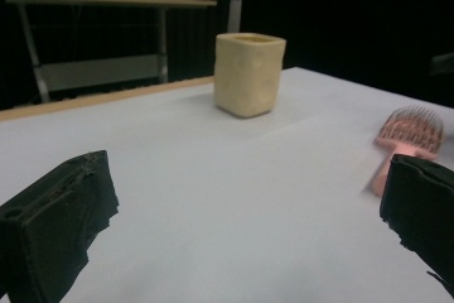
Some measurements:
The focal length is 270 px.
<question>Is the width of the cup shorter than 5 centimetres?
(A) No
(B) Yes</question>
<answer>A</answer>
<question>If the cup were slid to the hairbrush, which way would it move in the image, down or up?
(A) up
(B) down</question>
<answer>B</answer>
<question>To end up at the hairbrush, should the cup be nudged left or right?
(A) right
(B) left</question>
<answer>A</answer>
